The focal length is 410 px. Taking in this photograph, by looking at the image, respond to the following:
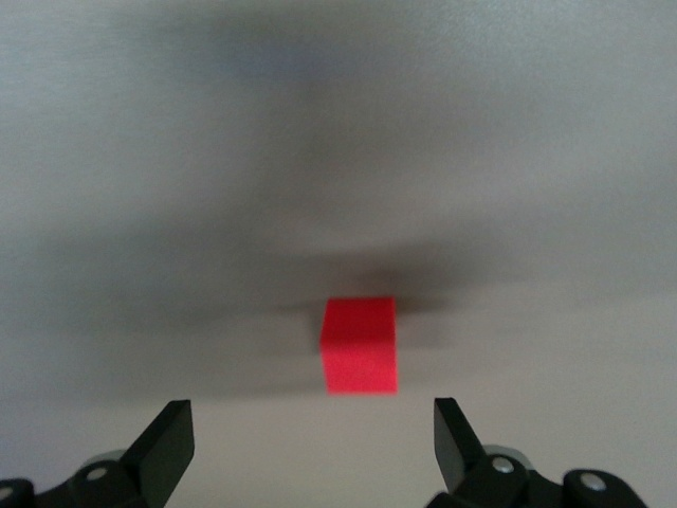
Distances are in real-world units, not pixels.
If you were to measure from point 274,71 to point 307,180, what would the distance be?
46 millimetres

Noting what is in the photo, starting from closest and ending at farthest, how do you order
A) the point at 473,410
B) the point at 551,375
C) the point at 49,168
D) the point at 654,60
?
the point at 654,60 → the point at 49,168 → the point at 551,375 → the point at 473,410

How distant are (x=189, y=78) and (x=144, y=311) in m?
0.133

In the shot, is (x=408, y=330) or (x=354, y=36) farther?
(x=408, y=330)

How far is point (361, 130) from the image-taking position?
0.169 metres

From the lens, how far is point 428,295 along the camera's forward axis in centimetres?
20.9

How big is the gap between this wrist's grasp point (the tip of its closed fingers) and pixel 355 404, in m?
0.101

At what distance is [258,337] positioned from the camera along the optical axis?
0.233 m

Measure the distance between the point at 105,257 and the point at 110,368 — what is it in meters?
0.087

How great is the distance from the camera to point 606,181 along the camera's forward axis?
0.171 metres

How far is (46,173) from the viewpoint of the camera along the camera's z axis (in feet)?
0.626

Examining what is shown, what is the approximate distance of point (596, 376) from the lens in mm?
228

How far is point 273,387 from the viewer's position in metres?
0.255

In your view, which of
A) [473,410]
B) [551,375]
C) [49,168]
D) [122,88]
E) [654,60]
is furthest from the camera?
[473,410]

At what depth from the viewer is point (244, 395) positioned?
0.260m

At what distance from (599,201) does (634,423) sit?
0.158m

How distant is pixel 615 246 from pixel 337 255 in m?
0.128

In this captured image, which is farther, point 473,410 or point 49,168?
point 473,410

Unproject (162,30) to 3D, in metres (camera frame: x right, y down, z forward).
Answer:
(-0.068, -0.086, 0.155)

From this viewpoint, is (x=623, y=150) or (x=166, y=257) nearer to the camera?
(x=623, y=150)

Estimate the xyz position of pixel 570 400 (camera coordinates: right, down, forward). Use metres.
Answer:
(0.136, 0.086, 0.240)

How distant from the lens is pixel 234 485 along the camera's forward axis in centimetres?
31.8

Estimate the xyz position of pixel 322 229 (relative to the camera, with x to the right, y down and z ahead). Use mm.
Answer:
(-9, -13, 194)

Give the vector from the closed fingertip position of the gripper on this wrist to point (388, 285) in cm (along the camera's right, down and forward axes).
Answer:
(3.5, -4.5, 4.4)

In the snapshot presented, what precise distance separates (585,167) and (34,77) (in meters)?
0.232

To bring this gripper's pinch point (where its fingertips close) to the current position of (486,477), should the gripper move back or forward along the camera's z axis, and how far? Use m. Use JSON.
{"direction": "back", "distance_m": 0.065}

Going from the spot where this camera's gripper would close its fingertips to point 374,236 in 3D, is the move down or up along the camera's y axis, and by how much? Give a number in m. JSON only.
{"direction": "up", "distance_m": 0.069}
